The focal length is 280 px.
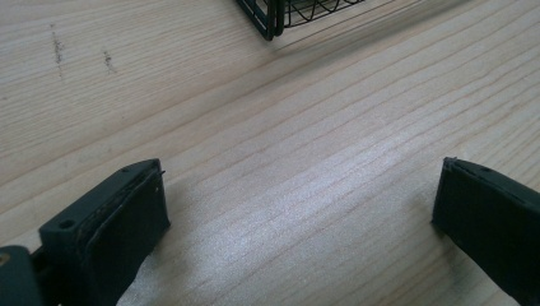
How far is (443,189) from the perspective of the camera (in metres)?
0.080

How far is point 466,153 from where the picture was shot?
107 millimetres

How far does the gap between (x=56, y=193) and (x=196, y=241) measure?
5.7 cm

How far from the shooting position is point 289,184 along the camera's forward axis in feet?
0.337

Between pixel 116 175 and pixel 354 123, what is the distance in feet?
0.288

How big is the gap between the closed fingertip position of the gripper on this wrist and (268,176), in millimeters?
14

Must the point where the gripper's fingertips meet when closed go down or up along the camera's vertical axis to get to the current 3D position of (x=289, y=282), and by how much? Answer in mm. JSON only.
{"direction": "down", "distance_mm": 34}

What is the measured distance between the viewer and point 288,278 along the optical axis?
8.9cm

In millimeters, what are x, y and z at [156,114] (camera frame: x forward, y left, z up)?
(117, 49, 17)

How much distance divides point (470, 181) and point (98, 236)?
89mm

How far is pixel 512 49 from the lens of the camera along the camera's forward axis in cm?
13.1

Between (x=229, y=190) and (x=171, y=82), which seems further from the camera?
(x=171, y=82)

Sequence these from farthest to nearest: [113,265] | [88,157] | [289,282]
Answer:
[88,157], [289,282], [113,265]

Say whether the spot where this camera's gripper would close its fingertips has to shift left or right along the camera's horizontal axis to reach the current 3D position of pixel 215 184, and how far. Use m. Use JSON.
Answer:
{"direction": "left", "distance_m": 0.030}

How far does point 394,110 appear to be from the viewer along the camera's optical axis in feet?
0.382

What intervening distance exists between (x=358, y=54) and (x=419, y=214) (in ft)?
0.253

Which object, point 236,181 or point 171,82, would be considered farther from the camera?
point 171,82

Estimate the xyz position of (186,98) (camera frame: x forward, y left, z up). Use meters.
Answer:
(0.121, 0.037, 0.024)

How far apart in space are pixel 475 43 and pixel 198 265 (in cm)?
15.8

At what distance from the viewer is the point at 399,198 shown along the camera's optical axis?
100 mm

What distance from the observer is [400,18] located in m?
0.141

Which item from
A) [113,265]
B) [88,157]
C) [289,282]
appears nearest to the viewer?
[113,265]

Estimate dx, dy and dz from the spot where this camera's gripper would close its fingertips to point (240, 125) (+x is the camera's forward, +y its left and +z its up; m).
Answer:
(0.001, 0.022, 0.019)

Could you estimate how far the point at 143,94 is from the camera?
122 mm

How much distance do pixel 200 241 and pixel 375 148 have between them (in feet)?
0.242

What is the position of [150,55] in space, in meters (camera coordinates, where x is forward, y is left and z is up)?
(0.132, 0.057, 0.047)

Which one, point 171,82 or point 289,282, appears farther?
point 171,82
